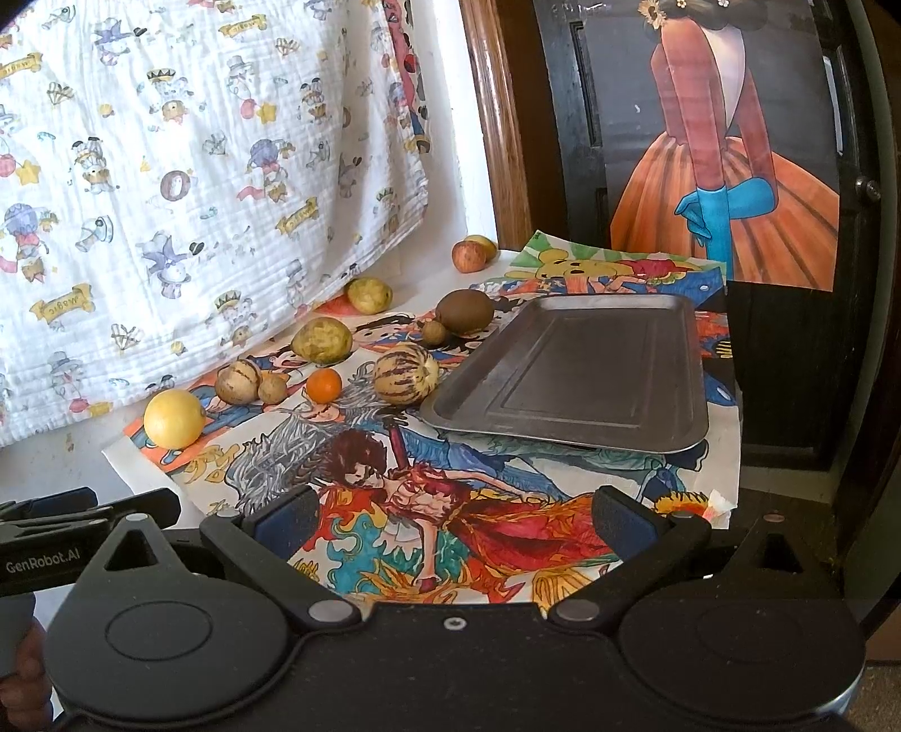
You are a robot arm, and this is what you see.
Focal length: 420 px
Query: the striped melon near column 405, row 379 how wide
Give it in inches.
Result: 2.1 in.
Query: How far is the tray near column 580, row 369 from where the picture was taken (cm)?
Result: 35.7 cm.
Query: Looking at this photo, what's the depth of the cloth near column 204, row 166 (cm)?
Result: 35.5 cm.
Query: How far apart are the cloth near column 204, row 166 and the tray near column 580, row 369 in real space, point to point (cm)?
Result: 44.6 cm.
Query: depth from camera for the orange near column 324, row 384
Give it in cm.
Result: 36.0 cm.
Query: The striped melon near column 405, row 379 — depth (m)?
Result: 0.320 m.
